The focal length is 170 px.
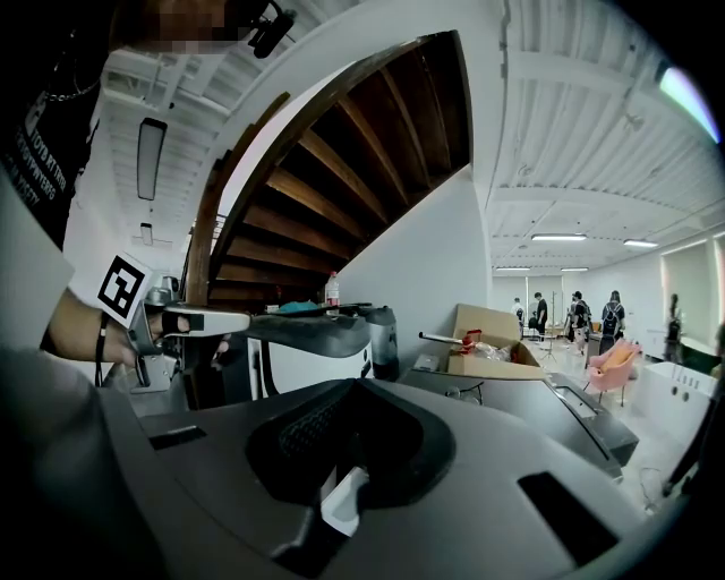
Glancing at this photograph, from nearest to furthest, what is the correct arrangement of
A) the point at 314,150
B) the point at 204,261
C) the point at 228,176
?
1. the point at 314,150
2. the point at 228,176
3. the point at 204,261

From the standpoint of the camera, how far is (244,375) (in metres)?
0.563

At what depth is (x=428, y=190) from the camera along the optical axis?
1477 mm

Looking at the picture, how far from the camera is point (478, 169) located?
121.7cm

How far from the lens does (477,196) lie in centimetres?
138.0

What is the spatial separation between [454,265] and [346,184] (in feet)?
3.849

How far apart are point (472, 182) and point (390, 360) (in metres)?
1.884

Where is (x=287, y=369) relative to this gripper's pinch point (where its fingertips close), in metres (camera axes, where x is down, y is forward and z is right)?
(0.204, 0.411, -0.235)

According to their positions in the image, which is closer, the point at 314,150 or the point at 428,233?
the point at 314,150

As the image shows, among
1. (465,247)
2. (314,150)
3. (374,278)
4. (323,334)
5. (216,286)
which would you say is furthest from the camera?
(374,278)

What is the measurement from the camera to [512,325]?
1148mm

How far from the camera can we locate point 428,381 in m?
0.594

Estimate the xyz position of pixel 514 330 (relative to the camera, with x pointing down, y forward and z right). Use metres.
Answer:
(0.312, 1.117, 1.293)

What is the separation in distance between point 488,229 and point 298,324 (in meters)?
4.021

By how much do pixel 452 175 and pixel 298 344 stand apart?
1.921 m

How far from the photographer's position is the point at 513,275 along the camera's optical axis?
16.066 ft

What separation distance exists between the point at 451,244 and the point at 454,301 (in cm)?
54.7

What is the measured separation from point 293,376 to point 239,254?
99.7 cm

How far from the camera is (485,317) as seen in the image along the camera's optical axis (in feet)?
4.180

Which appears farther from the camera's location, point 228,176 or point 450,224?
point 450,224

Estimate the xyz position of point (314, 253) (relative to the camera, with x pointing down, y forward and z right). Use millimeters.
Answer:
(-397, 1654, -454)

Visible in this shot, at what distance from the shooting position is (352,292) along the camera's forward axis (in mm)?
1895

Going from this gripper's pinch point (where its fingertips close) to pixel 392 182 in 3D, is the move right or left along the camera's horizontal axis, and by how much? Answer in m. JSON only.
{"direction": "right", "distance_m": 0.271}

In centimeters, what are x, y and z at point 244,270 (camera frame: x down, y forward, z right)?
(-19.2, 127.8, -97.7)

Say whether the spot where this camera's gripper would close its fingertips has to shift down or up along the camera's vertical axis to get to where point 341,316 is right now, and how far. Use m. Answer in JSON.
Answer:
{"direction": "down", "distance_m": 0.047}

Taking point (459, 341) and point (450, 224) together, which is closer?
point (459, 341)

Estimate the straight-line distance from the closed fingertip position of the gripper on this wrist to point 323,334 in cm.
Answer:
48.0
